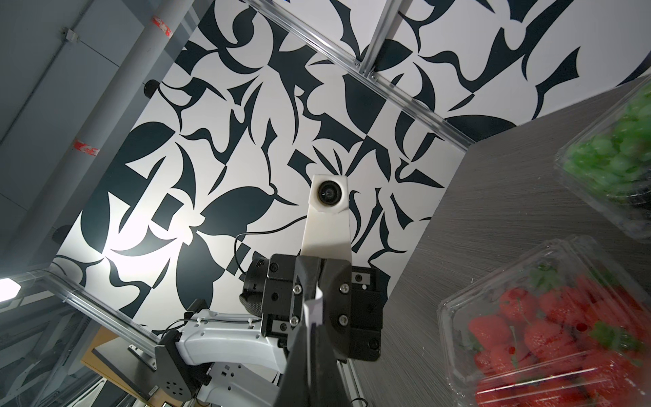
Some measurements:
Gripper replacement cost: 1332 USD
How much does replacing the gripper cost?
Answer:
Replacing the gripper costs 1332 USD.
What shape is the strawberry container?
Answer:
Roughly rectangular
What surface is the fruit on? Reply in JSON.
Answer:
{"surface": "dark grey-brown tabletop"}
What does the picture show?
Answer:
A robot gripper and another robot arm are seen near clear plastic containers of fruit on a dark table, with a black-and-white patterned wall behind.
What's nearer the camera in this picture, pixel column 76, row 33 or pixel column 545, row 131?
Answer:
The nearer one is pixel column 545, row 131.
